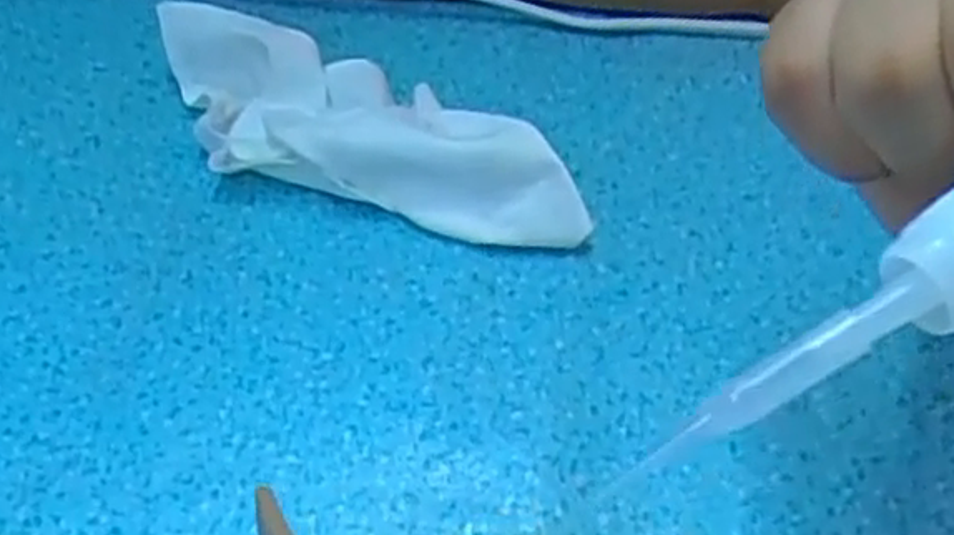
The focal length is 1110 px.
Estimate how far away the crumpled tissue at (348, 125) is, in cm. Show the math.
Edge pixels: (174, 78), (579, 191)
Real size ≈ 12.1 cm
Size in pixels = √((579 − 174)² + (191 − 78)²) = 420 px
Depth = focal length × real size ÷ size in pixels = 1110 × 12.1 ÷ 420 = 32.0 cm
